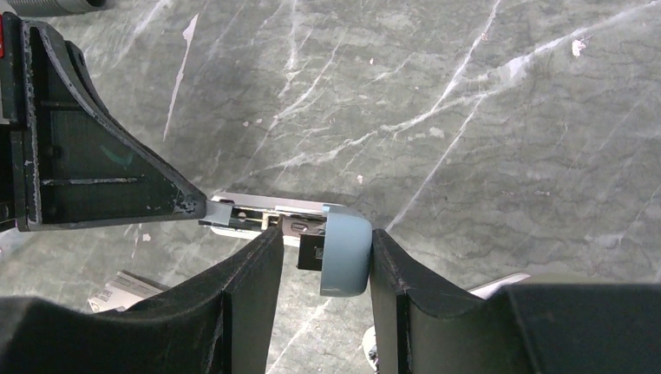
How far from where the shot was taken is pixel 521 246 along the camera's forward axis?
20.5 cm

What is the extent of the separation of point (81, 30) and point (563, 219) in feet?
1.311

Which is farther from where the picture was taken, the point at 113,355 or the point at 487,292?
the point at 487,292

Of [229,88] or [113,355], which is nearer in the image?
[113,355]

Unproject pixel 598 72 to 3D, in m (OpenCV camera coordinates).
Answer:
(0.143, -0.061, 0.196)

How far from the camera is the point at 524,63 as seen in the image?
0.685ft

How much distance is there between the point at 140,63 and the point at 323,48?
0.160 meters

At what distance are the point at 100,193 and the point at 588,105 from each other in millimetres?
266

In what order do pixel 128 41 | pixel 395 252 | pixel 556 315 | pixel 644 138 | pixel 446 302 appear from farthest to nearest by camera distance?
pixel 128 41
pixel 644 138
pixel 395 252
pixel 446 302
pixel 556 315

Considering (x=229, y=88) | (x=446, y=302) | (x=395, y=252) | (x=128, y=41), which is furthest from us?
(x=128, y=41)

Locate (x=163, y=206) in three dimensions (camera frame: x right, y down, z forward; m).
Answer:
(-0.095, 0.011, 0.216)

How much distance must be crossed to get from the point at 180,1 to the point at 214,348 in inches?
11.88

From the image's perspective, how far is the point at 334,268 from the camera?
0.434ft

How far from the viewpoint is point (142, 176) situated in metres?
0.210

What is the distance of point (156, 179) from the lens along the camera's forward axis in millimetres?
213

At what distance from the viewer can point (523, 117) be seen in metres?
0.208

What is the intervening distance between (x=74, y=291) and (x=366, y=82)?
0.297 meters

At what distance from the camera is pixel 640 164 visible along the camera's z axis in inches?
7.38

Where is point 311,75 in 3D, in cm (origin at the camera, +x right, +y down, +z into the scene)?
(-1.2, -7.5, 25.4)

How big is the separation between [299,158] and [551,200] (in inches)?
6.02

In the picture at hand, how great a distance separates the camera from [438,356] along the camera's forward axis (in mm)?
51

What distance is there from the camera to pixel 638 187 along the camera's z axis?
0.187m

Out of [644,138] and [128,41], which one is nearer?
[644,138]
